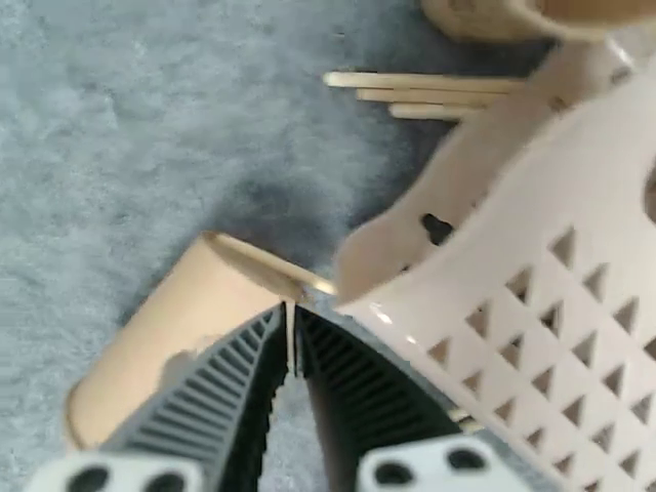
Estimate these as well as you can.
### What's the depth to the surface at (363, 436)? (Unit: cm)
8.4 centimeters or so.

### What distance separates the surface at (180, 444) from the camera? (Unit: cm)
Roughly 8.1 centimeters from the viewpoint.

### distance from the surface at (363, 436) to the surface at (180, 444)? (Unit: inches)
Estimated: 1.3 inches.

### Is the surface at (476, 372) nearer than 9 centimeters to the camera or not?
Nope.

